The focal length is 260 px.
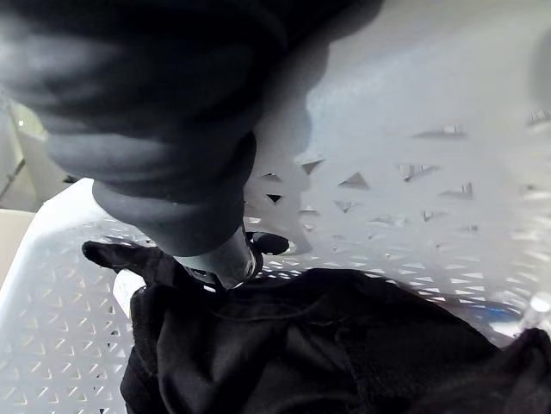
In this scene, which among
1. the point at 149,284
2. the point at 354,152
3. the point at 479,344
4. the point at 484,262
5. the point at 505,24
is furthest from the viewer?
the point at 149,284

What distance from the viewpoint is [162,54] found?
0.128ft

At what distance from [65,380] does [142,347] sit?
0.320 ft

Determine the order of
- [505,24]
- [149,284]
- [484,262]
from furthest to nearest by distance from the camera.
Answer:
[149,284] → [484,262] → [505,24]

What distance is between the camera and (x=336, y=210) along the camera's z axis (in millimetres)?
83

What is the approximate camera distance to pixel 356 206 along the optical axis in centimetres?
7.9

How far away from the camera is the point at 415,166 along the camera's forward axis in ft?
0.197

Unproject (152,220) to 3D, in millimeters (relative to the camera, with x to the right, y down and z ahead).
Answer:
(-30, 1, 66)

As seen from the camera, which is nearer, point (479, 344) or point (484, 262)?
point (484, 262)

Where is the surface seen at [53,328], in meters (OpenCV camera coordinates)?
(-0.159, 0.083, 0.188)

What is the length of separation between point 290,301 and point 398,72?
0.423 feet

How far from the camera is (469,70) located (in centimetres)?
4.2

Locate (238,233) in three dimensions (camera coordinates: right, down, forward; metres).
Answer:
(-0.011, 0.006, 0.088)

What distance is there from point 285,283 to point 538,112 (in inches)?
4.83

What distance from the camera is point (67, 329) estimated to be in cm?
19.2

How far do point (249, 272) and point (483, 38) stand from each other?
0.101 meters

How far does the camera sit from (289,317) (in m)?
0.136

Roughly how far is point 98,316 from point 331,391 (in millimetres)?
184

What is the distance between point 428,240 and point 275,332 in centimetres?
8.8

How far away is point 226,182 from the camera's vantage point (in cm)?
6.3

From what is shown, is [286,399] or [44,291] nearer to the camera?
[286,399]

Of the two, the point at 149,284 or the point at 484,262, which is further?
the point at 149,284

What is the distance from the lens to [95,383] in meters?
0.198
